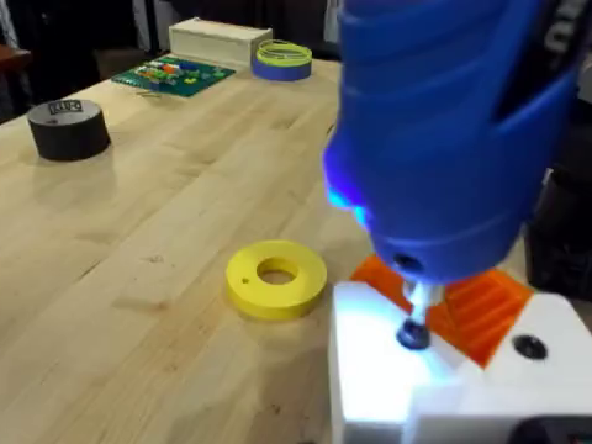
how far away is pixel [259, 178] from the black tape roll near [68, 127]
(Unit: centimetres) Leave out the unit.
23.7
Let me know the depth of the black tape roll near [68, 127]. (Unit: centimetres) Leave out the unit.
55.4
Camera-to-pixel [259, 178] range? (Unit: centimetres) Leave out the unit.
56.3
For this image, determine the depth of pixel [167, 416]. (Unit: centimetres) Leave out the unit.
30.1
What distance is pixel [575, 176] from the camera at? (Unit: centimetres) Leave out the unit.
39.9
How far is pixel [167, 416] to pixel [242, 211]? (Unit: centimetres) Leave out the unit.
24.5
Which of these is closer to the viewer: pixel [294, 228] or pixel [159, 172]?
pixel [294, 228]
